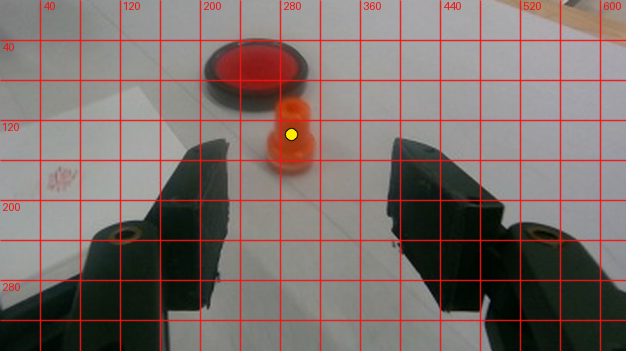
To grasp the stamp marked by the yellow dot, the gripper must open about 2.2 cm.
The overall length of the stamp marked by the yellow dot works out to 3.9 cm.
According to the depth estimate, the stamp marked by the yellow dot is 18.5 cm from the camera.
